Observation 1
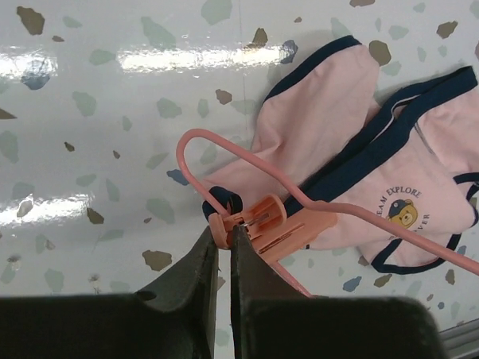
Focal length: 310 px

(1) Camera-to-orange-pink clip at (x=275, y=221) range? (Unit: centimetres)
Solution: About 15.6 cm
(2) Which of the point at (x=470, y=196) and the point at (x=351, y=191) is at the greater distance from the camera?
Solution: The point at (x=470, y=196)
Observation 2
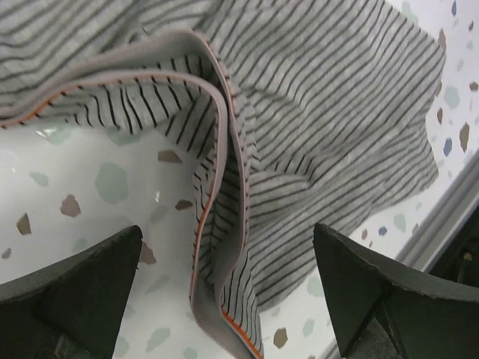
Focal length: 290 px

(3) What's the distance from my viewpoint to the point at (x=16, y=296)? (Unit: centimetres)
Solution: About 6.9 cm
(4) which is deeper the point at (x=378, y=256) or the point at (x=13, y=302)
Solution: The point at (x=378, y=256)
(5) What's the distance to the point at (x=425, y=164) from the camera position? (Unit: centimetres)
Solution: About 25.0 cm
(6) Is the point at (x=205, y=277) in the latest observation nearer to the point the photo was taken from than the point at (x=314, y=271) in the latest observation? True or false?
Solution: True
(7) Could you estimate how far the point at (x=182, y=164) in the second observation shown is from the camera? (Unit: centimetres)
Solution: About 16.3 cm
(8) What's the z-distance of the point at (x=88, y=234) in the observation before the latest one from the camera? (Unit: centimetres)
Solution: About 19.1 cm
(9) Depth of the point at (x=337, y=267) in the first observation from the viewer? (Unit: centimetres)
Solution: About 25.2 cm
